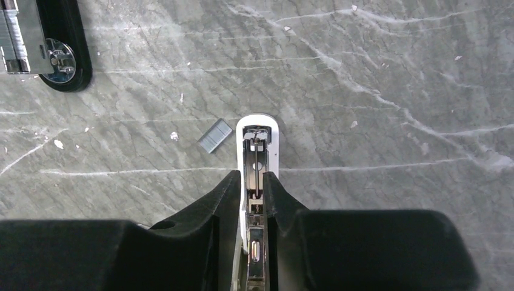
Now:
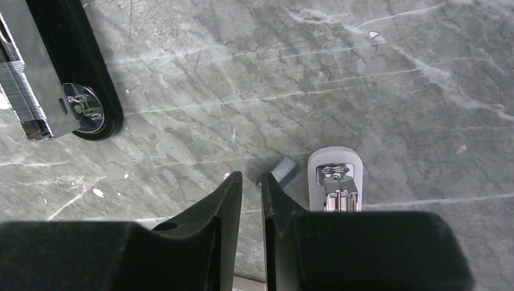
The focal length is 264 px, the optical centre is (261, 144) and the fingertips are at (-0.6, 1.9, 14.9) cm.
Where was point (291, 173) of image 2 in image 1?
[225, 135]
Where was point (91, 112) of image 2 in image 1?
[64, 67]
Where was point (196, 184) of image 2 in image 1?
[147, 141]
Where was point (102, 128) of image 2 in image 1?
[72, 81]
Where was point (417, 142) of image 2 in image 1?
[322, 116]
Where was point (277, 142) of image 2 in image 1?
[215, 107]
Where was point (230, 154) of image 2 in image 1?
[177, 115]
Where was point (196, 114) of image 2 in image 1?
[152, 78]
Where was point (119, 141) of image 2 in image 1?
[85, 96]
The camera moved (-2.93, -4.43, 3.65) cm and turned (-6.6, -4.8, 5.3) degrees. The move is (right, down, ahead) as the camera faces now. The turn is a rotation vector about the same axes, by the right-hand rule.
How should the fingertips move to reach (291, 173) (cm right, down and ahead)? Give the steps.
Same point in image 1: (225, 135)
Lens distortion: small
With the camera's turn undone = (225, 135) rotated by (6.6, 4.8, -5.3) degrees = (245, 107)
Parallax in y = 107 - 173 = -66 px
Pixels from centre = 107 - 144 = -37 px
Depth = (focal length × move down - pixels from centre × move ahead) / parallax = (264 × (-4.43) - (-37) × 3.65) / (-66) = (-1169.52 - (-135.05)) / (-66) = -1034.47 / (-66) = 15.7 cm
Right of the camera = (x - centre x) × depth / focal length = (291 - 261) × 15.7 / 264 = 1.8 cm
Down from the camera = (y - centre y) × depth / focal length = (173 - 144) × 15.7 / 264 = 1.7 cm
Offset = (right, down, depth) - fingertips = (1.8, 1.7, 15.7) - (-0.6, 1.9, 14.9) = (2.4, -0.2, 0.8) cm
If I closed now, would that point be between the fingertips? maybe
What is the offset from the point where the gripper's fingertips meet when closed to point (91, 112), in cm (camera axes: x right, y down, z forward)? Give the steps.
Same point in image 1: (64, 67)
Lens distortion: small
With the camera's turn undone = (64, 67) rotated by (6.6, 4.8, -5.3) degrees = (83, 56)
Parallax in y = 56 - 112 = -56 px
Pixels from centre = 56 - 144 = -88 px
Depth = (focal length × move down - pixels from centre × move ahead) / parallax = (264 × (-4.43) - (-88) × 3.65) / (-56) = (-1169.52 - (-321.2)) / (-56) = -848.32 / (-56) = 15.1 cm
Right of the camera = (x - centre x) × depth / focal length = (91 - 261) × 15.1 / 264 = -9.7 cm
Down from the camera = (y - centre y) × depth / focal length = (112 - 144) × 15.1 / 264 = -1.8 cm
Offset = (right, down, depth) - fingertips = (-9.7, -1.8, 15.1) - (-0.6, 1.9, 14.9) = (-9.1, -3.7, 0.2) cm
If I closed now, would that point be between the fingertips? no
